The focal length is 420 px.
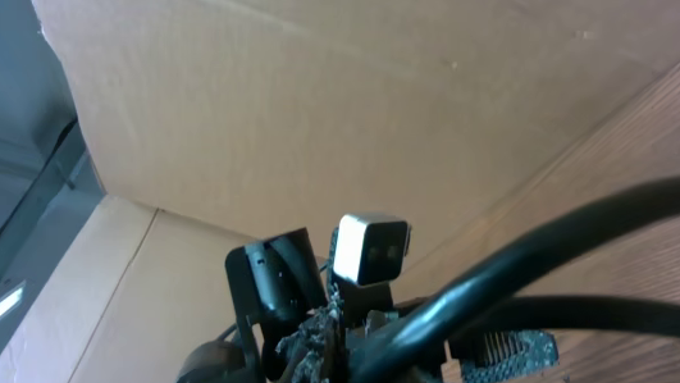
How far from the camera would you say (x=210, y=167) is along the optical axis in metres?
0.829

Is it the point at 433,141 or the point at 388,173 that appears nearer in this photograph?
the point at 433,141

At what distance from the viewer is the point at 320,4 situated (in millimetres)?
468

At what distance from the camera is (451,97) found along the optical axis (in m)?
0.553

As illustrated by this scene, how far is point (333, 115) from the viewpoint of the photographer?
62.6 centimetres

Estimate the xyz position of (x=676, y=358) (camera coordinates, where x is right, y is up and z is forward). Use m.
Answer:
(0.311, -0.154, 0.370)

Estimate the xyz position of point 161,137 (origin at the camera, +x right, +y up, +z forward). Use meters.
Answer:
(-0.324, 0.099, 0.771)

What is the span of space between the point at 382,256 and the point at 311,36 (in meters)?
0.339

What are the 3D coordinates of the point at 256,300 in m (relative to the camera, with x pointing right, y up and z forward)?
(-0.062, -0.081, 0.318)

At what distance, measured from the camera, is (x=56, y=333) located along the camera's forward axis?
0.965 metres

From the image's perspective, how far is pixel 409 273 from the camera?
3.468 feet

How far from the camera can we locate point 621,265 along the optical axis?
45.0cm

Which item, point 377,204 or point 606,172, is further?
point 377,204

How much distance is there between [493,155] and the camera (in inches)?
25.03

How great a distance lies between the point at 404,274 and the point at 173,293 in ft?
1.907

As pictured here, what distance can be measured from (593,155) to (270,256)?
0.458m

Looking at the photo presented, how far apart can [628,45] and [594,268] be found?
261 mm

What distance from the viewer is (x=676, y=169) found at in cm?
41.4

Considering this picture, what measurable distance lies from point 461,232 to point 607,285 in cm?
38.0

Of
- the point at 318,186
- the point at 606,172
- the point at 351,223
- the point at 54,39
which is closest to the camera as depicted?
the point at 351,223

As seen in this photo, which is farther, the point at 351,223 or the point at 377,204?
the point at 377,204

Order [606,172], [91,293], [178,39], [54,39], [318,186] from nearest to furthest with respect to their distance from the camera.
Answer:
[606,172] < [178,39] < [54,39] < [318,186] < [91,293]

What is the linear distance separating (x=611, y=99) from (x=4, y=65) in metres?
3.740
